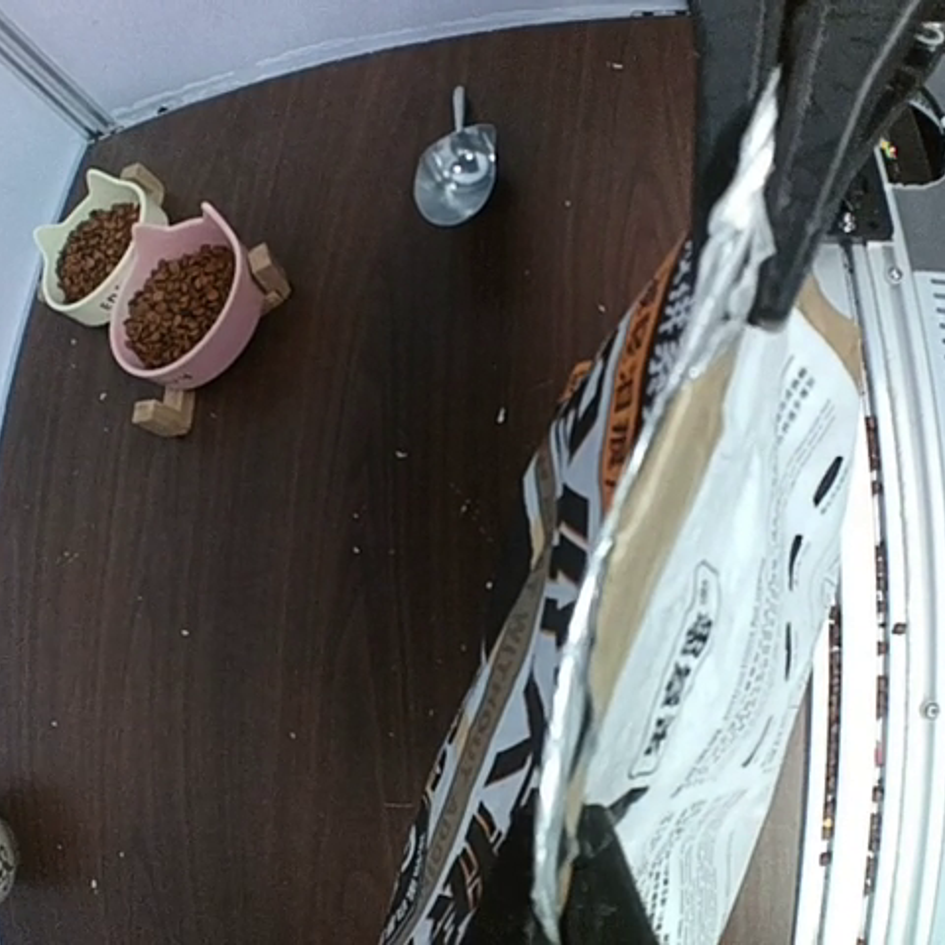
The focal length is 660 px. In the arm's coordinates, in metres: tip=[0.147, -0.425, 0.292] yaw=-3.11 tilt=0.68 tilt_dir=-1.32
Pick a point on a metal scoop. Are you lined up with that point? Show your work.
Metal scoop: at (453, 178)
Going straight down, the gripper lands at: (559, 834)
Gap right in the picture ≈ -0.113 m
Gap up in the picture ≈ 0.331 m
Picture right, in the arm's axes = (cos(yaw), sin(yaw)) = (cos(-3.11), sin(-3.11)) = (-1.000, -0.032)
Picture up, in the arm's axes = (-sin(yaw), cos(yaw)) = (0.032, -1.000)
Move = gap right × picture right + gap up × picture up = -0.113 × (-1.000, -0.032) + 0.331 × (0.032, -1.000) = (0.124, -0.327) m
Goal = tip + move = (0.147, -0.425) + (0.124, -0.327) = (0.271, -0.752) m
Length of the move = √(0.124² + (-0.327)²) = 0.350 m
Lined up (within 0.02 m)? 0.350 ≥ 0.02, so no
